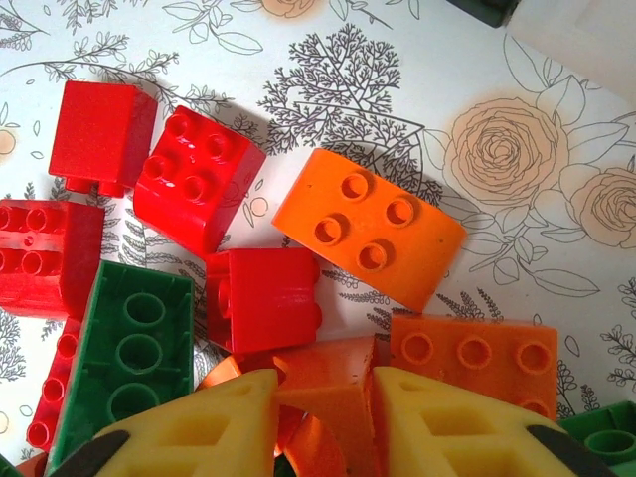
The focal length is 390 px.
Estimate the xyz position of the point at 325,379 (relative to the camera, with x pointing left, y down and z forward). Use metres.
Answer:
(-0.001, 0.032, 0.089)

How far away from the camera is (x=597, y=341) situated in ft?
0.413

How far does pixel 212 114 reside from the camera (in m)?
0.156

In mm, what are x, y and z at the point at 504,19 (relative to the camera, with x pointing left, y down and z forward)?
(-54, -64, 112)

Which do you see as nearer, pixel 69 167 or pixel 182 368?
pixel 182 368

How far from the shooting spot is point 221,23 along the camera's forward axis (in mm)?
159

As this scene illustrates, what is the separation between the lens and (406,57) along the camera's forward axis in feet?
0.474

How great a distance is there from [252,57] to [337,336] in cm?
11.4

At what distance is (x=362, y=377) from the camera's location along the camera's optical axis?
0.281 ft

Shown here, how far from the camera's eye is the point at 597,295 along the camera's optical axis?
127mm

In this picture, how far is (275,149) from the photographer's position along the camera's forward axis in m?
0.150

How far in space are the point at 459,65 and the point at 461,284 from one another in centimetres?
8.0

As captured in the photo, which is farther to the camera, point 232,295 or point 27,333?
point 27,333

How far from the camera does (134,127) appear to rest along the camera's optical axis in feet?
0.490

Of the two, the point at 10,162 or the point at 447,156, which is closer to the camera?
the point at 447,156

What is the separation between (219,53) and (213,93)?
0.057 feet

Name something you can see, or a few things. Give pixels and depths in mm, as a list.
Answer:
- orange lego [333, 393]: 81 mm
- green brick [134, 348]: 119 mm

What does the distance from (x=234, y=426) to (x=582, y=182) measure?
0.435ft
